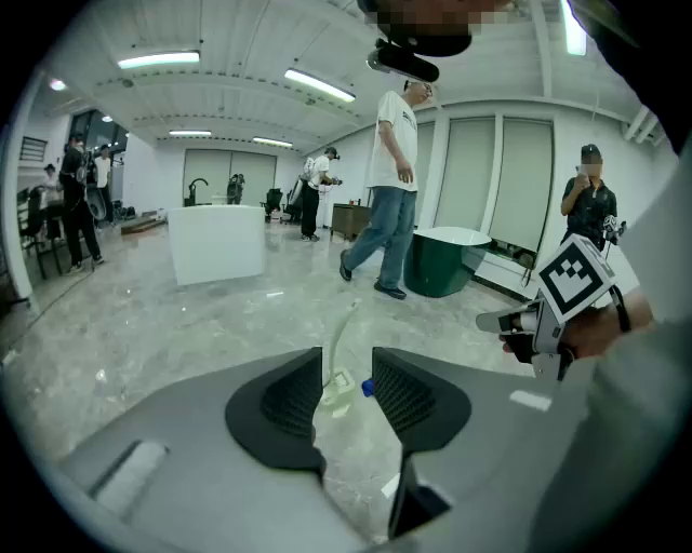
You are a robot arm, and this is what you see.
> Which one is closer to the lens, the spot at pixel (211, 261) or the spot at pixel (474, 202), in this image? Reply in plain English.
Closer: the spot at pixel (211, 261)
> Please report the distance between the lens and the spot at pixel (253, 151). Report lengths in feet. Reply in plain English.
14.2 ft or so.
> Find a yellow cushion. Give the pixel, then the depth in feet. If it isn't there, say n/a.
n/a
> What's the depth to the white block seen at (216, 239), in feet? Reply in plain English. If it isn't there, say n/a.
The white block seen at (216, 239) sits about 3.3 ft away.
